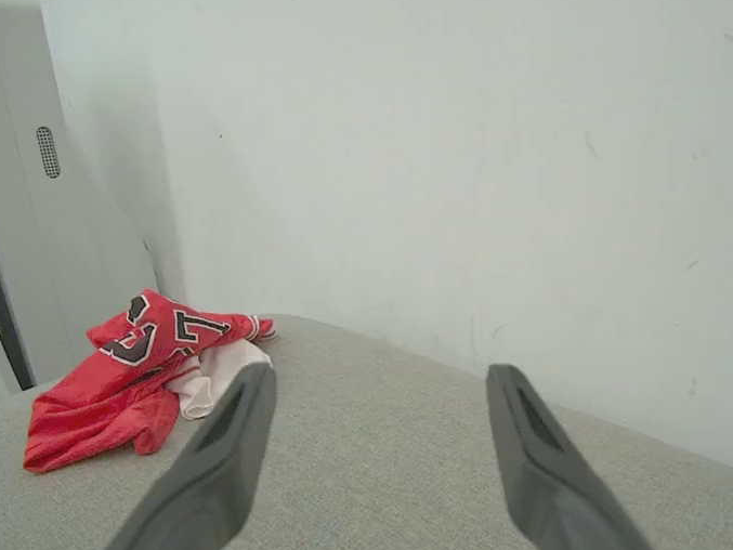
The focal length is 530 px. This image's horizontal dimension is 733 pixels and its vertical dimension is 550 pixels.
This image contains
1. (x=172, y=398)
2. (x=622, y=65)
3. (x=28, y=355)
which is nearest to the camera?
(x=172, y=398)

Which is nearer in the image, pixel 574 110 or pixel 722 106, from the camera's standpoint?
pixel 722 106

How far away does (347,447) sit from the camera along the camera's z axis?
0.39 m

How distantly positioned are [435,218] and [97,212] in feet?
2.36

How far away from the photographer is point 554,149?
58.5 cm

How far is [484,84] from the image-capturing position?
62.8 cm

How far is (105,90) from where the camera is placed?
1244 mm

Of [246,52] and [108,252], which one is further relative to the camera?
[108,252]

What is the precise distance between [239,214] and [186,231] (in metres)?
0.20

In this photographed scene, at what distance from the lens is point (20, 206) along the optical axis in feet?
3.15

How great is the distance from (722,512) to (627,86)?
39.2 centimetres

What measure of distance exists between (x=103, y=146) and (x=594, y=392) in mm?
1212

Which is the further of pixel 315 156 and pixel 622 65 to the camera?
pixel 315 156

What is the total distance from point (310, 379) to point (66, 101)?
4.046ft

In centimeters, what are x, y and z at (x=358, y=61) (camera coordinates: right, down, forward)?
(-0.8, -27.7, 74.5)

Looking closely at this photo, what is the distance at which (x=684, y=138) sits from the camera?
0.50 metres

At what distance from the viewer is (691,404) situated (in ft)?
1.73

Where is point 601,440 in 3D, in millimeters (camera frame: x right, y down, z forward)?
(191, 132, 408)

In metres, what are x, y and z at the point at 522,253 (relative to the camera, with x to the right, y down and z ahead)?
(0.185, -0.025, 0.632)

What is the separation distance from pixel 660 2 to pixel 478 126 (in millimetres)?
211

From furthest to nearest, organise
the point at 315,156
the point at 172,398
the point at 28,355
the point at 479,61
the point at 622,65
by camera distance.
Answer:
the point at 28,355, the point at 315,156, the point at 479,61, the point at 622,65, the point at 172,398

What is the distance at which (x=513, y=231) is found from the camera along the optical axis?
635 mm

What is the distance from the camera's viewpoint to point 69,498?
13.94 inches
